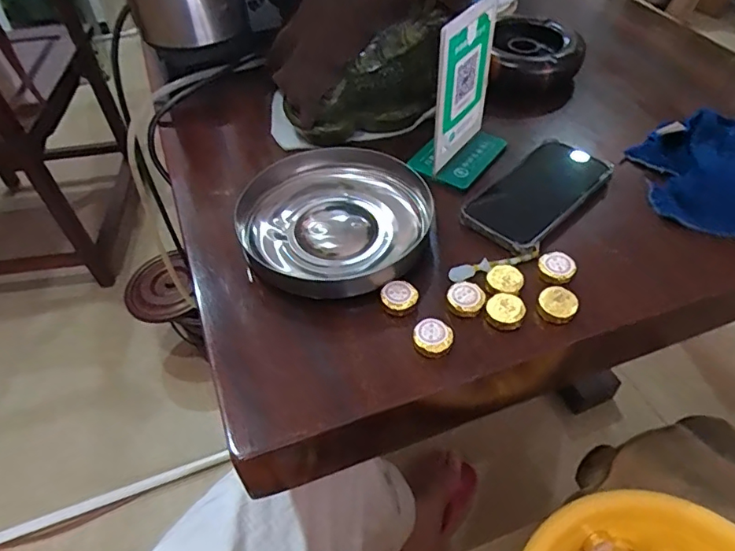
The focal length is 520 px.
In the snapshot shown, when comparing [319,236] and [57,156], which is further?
[57,156]

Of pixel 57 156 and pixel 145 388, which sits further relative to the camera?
pixel 57 156

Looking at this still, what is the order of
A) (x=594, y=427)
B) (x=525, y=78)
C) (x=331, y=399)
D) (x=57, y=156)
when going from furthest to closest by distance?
(x=57, y=156) > (x=594, y=427) > (x=525, y=78) > (x=331, y=399)

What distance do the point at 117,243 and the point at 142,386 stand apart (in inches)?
16.36

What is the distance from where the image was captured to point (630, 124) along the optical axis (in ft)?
2.166

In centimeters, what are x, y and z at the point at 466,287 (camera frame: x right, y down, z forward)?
(8.4, 1.0, 44.2)

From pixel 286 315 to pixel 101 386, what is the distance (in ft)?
3.324

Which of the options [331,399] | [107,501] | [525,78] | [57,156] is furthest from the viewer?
[57,156]

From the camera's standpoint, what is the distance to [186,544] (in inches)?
19.87

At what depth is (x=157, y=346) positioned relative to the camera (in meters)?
1.275

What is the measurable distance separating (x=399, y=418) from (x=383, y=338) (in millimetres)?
64

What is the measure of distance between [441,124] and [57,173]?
160.7cm

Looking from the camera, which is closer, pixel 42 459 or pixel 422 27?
pixel 422 27

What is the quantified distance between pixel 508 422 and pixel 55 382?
1061mm

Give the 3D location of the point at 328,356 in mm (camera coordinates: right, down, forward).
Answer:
(-31, 64, 416)

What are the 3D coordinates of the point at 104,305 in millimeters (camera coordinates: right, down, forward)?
(-664, 74, 1314)

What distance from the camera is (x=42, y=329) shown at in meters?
1.286

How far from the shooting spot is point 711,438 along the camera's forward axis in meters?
0.685

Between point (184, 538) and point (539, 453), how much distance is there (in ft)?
2.772

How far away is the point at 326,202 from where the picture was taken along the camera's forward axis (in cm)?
53.1

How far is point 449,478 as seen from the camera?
3.223 ft

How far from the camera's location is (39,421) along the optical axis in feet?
3.646

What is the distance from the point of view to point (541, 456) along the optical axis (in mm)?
1135
